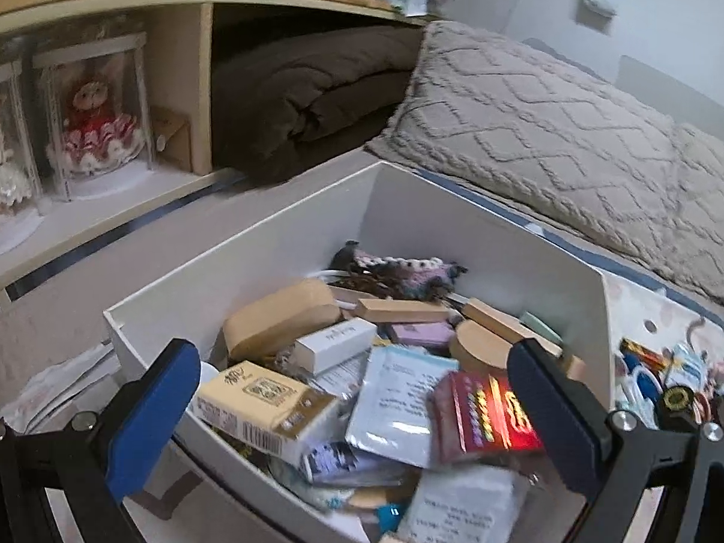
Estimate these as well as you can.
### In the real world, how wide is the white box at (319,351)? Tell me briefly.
Probably around 2.6cm.

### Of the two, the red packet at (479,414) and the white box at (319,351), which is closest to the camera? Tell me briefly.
The red packet is nearer.

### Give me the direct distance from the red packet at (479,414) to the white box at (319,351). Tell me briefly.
Around 10.6cm.

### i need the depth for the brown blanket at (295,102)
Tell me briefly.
The brown blanket at (295,102) sits about 47.9cm away.

